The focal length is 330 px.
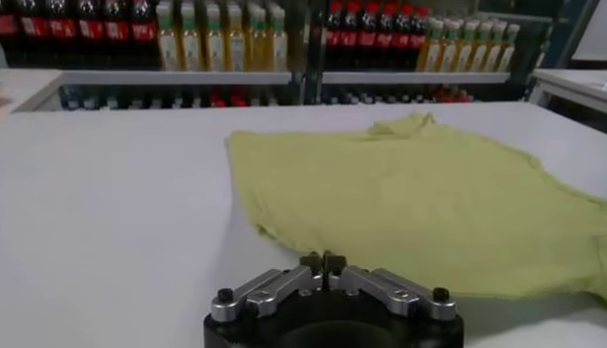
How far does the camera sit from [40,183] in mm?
404

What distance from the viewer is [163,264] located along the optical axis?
1.042 feet

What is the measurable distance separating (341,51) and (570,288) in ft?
3.431

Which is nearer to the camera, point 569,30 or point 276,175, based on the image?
point 276,175

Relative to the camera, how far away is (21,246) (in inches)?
12.56

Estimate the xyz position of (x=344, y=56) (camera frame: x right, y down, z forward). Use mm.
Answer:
(152, -431, 1208)

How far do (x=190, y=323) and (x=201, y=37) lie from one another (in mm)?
1004

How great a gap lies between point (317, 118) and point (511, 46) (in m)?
1.179

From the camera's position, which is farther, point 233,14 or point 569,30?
point 569,30

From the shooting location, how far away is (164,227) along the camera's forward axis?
36.1cm

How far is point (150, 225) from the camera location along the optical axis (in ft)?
1.187

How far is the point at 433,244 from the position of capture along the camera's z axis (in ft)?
1.206

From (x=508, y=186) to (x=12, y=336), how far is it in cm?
60.6

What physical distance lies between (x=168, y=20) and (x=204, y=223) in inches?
34.18

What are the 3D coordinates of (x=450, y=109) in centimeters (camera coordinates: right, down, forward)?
(34.8, -15.1, 77.3)

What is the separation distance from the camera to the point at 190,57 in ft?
3.474

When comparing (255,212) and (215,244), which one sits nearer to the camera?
(215,244)

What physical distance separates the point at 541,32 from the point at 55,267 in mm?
1667

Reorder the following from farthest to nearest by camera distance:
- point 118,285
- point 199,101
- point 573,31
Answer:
point 573,31
point 199,101
point 118,285

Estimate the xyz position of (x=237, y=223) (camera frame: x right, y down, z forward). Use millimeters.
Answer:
(-77, 58, 378)

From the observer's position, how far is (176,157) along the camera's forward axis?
487 millimetres

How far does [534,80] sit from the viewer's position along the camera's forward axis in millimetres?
1304

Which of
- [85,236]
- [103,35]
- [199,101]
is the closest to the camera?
[85,236]
